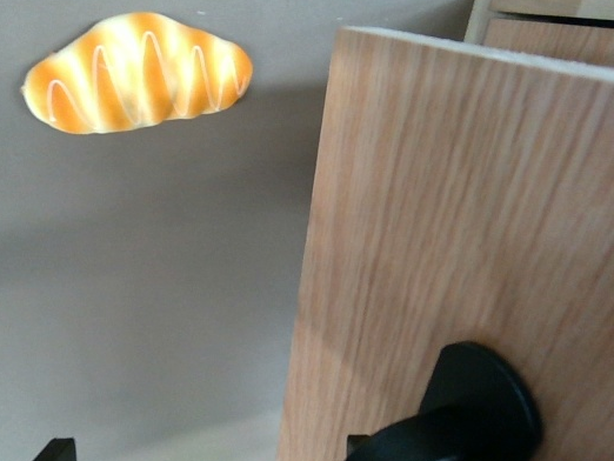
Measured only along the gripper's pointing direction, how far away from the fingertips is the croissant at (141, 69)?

About 11.5cm.

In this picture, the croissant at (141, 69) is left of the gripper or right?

Left, no doubt.

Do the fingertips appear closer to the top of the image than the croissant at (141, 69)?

No.

